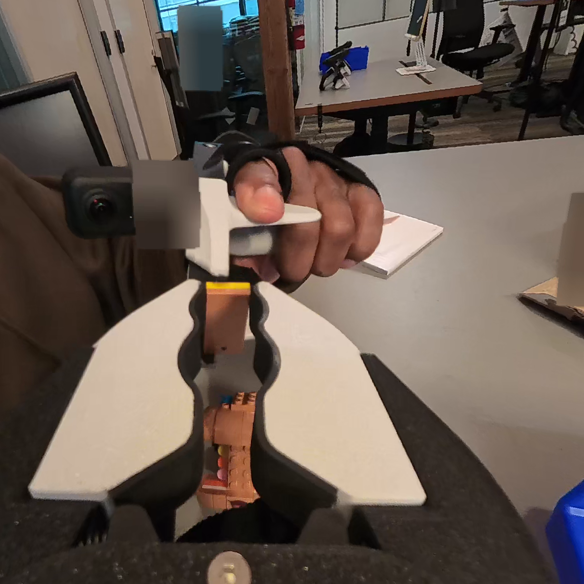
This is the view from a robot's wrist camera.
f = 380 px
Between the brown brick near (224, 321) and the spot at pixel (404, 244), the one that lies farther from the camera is the spot at pixel (404, 244).
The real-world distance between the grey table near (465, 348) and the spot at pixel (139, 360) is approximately three hundred twenty-six millimetres.
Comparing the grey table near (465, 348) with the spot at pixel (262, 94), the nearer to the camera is the grey table near (465, 348).
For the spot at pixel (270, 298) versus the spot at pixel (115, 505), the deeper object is the spot at pixel (270, 298).
